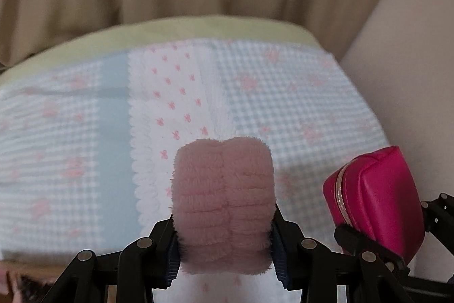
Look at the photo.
**I need the width of the dusty pink cloth at (222, 186). Answer in millimetres. Leave out the unit.**
48

